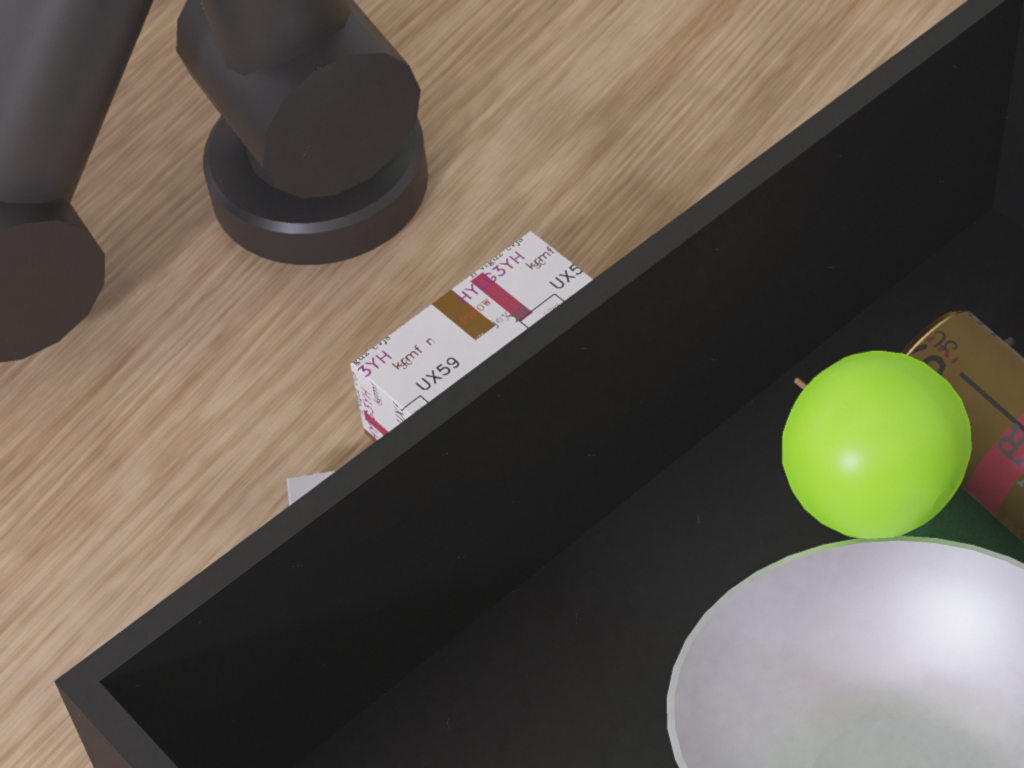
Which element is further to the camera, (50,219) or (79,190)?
(79,190)

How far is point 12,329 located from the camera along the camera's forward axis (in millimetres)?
1191

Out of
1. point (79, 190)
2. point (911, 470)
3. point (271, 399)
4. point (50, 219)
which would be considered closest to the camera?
point (911, 470)

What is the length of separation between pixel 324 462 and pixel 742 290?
0.243 m

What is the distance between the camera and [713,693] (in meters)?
0.960

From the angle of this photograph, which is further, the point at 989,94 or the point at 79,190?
the point at 79,190

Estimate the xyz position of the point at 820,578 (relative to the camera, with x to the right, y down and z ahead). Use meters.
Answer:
(0.134, 0.084, 0.987)

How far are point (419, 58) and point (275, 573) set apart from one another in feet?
1.614

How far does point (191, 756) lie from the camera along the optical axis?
3.335 feet

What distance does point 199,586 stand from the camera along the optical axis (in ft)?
3.132

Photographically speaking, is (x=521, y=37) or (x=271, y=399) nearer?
(x=271, y=399)

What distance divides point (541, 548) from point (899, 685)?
21.8cm

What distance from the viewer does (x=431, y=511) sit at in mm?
1036

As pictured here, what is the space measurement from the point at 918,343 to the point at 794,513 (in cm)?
12.0

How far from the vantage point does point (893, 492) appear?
955 mm

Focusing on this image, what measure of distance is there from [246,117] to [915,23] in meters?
0.424

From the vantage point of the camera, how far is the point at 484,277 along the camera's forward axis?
118.7cm

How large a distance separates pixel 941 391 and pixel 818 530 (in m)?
0.197

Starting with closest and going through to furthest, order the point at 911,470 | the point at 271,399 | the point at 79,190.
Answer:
the point at 911,470 < the point at 271,399 < the point at 79,190

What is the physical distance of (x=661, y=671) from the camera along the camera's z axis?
1.106 metres

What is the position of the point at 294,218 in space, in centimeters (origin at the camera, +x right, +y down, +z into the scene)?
(-12.0, -9.2, 125.9)

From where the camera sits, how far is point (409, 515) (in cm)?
102.5

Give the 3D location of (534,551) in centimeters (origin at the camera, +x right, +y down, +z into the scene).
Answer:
(1.1, 8.3, 113.1)
